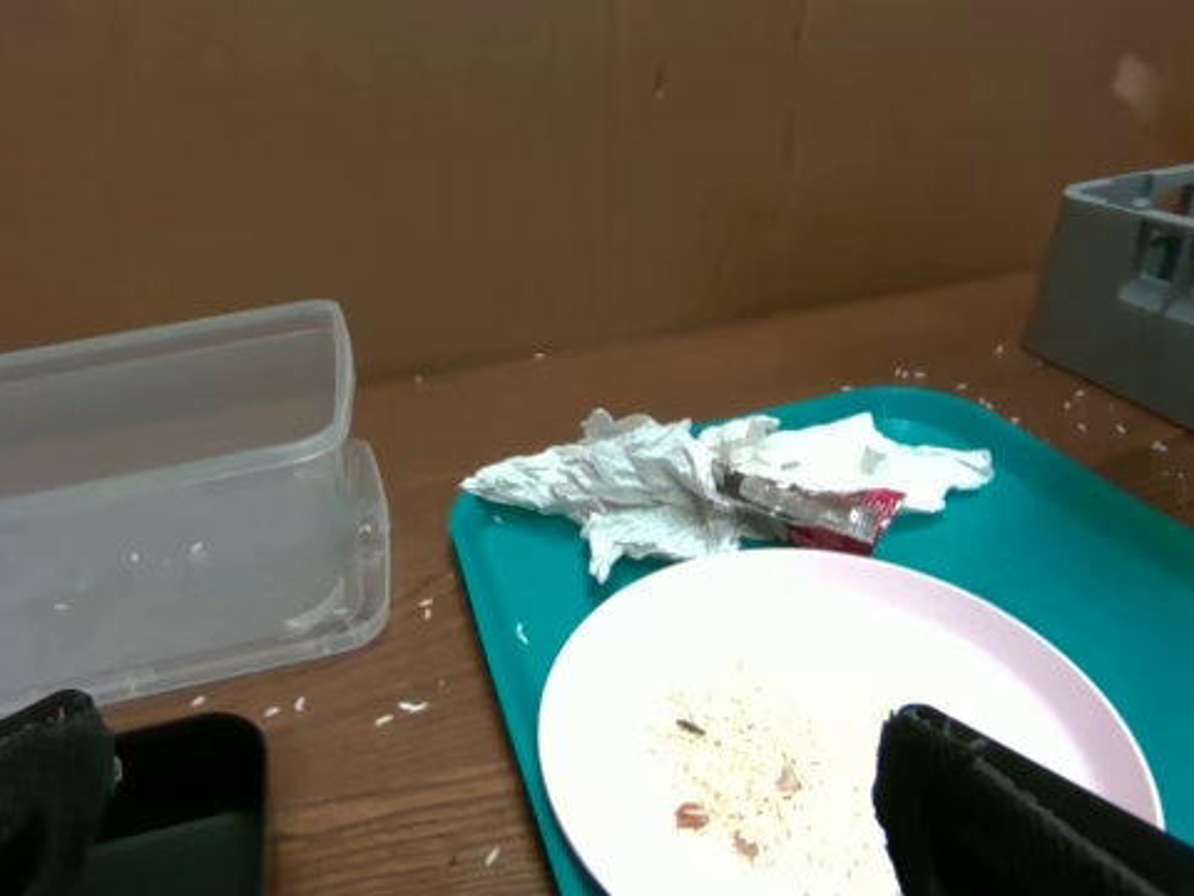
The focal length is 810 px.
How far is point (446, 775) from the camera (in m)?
0.30
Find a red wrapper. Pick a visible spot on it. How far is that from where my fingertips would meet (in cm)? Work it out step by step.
Where the fingertips would meet: pixel (487, 737), depth ≈ 9.5 cm
Red wrapper: pixel (817, 521), depth ≈ 34.6 cm
Forward = object depth − fingertip depth = 34.6 − 9.5 = 25.1 cm
Right of the fingertips ≈ 13.9 cm
Down from the fingertips ≈ -0.4 cm
Total distance = √(forward² + right² + down²) = √(25.1² + 13.9² + (-0.4)²) = 28.7 cm
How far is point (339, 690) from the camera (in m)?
0.34
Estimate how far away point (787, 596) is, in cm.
33.0
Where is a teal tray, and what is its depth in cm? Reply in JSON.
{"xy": [1165, 613], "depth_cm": 32.1}
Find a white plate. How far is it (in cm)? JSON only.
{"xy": [832, 611], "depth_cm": 32.4}
